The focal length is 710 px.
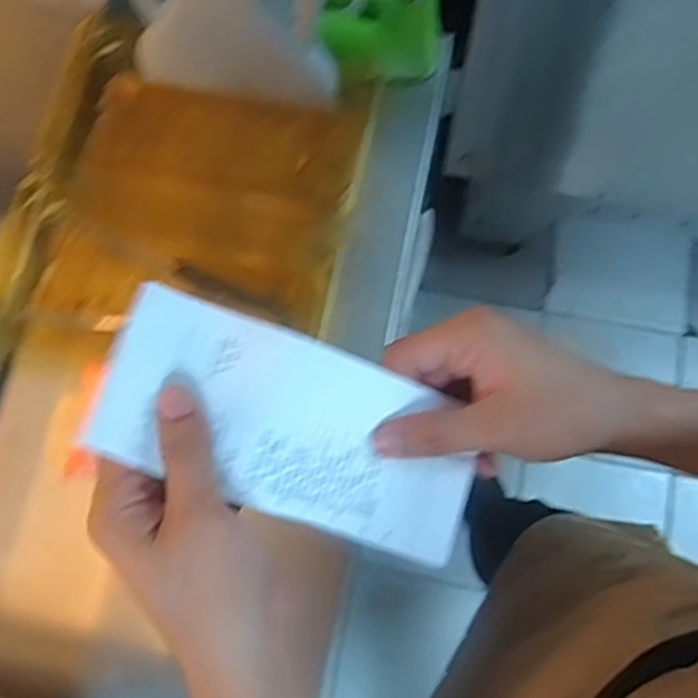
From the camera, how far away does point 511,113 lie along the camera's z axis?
1089 millimetres

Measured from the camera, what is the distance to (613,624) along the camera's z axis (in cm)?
51.2

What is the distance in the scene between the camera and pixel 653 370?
5.030 feet

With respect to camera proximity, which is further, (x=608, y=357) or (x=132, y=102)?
(x=608, y=357)

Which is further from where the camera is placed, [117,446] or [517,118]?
[517,118]

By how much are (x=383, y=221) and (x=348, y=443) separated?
0.407 metres

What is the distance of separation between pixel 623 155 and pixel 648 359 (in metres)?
0.557

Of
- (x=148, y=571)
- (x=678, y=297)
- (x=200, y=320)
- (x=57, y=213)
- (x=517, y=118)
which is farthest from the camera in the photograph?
(x=678, y=297)

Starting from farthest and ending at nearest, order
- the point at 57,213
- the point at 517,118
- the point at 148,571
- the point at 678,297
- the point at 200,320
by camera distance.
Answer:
1. the point at 678,297
2. the point at 517,118
3. the point at 57,213
4. the point at 200,320
5. the point at 148,571

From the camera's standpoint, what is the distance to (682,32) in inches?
34.72

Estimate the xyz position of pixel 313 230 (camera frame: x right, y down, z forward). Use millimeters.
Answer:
(-34, -114, 677)

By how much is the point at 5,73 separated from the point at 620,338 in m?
1.250

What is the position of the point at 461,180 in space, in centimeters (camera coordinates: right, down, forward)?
(19.6, -29.6, 124.1)

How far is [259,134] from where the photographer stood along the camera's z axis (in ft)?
2.317

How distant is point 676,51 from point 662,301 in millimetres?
659

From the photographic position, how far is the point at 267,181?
2.271 ft

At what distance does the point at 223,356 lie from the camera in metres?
0.321

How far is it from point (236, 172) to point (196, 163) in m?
0.040

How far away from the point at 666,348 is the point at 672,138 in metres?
0.568

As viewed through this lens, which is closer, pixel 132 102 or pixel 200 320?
pixel 200 320

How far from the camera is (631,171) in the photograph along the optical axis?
115.3cm

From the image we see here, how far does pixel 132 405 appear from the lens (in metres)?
0.304

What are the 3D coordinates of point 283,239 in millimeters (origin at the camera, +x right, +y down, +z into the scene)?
(-63, -106, 687)
